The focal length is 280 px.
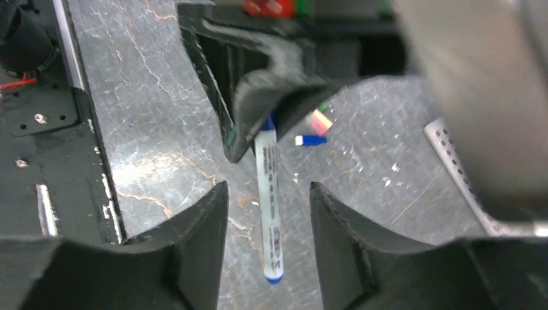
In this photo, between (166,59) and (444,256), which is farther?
(166,59)

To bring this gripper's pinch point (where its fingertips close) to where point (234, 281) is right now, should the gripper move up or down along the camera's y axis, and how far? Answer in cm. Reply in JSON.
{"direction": "down", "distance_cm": 12.9}

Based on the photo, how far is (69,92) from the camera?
32.5cm

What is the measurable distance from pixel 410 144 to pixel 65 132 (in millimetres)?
444

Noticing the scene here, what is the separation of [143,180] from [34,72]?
0.175 m

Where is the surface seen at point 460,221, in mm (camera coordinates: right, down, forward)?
(262, 92, 386)

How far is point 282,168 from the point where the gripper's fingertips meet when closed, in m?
0.210

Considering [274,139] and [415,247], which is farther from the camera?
[274,139]

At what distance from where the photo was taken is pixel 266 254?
15.6cm

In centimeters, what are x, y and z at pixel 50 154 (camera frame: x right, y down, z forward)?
(-25.3, -0.1, 31.5)

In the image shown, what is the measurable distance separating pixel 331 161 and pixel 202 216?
297mm

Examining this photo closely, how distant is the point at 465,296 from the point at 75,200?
372 mm

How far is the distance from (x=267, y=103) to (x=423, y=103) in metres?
0.387

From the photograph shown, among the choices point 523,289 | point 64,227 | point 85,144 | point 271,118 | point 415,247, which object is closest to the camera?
point 523,289

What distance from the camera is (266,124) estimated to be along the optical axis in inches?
5.36

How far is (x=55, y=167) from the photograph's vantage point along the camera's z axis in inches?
12.36

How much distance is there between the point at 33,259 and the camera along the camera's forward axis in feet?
0.108

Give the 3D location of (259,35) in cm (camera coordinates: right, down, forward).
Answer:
(-0.3, -2.9, 6.7)

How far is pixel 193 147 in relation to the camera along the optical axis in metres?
0.346

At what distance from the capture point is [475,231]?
0.387 meters

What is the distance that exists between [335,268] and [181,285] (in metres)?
0.046

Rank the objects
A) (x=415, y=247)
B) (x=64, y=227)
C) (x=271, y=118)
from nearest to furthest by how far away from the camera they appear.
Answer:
(x=415, y=247) < (x=271, y=118) < (x=64, y=227)

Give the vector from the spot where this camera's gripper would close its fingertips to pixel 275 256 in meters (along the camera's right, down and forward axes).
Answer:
(0.003, 0.039, 0.006)

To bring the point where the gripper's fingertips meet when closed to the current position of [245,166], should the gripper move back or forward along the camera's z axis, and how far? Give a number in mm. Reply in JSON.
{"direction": "forward", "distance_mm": 203}

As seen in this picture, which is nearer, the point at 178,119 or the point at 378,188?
the point at 178,119

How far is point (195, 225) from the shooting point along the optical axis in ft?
0.283

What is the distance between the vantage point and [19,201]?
0.988ft
